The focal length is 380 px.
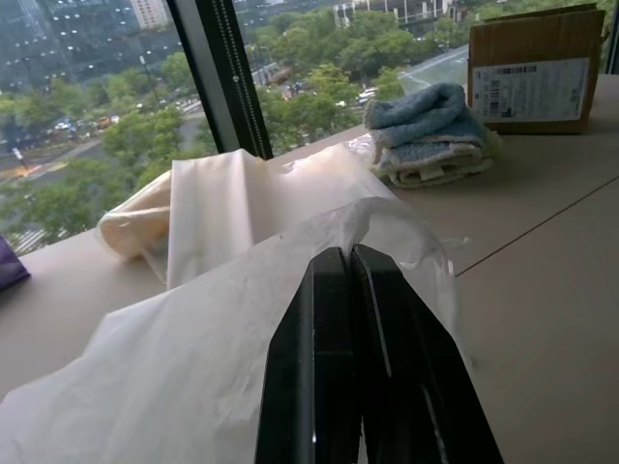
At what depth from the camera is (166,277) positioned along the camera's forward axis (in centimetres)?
35.2

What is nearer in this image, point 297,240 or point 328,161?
point 297,240

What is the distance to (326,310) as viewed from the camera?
0.068m

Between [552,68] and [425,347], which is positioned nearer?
[425,347]

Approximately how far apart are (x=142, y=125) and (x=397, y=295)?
1.000 meters

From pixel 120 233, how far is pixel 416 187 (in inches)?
12.24

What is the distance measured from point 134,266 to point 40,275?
12.6 cm

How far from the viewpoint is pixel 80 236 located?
486 millimetres

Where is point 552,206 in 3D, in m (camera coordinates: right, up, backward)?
(0.214, 0.023, -0.332)

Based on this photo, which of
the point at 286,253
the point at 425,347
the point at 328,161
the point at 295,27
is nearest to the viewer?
the point at 425,347

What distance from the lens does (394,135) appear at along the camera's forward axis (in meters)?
0.395

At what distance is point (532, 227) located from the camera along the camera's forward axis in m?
0.311

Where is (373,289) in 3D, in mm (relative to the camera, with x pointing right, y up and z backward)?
(12, -11, -72)

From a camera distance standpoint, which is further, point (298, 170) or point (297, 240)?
point (298, 170)

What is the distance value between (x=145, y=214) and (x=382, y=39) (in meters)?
1.016

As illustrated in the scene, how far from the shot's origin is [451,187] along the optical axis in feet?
1.319

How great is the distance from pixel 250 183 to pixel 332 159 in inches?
4.92

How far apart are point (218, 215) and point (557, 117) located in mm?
413

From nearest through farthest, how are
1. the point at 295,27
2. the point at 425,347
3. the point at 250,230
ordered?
1. the point at 425,347
2. the point at 250,230
3. the point at 295,27

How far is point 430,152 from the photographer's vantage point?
393mm

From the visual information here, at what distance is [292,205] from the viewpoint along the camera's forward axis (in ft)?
1.311

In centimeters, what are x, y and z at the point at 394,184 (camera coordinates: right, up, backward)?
(9.2, 5.4, -41.9)

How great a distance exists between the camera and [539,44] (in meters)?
0.428
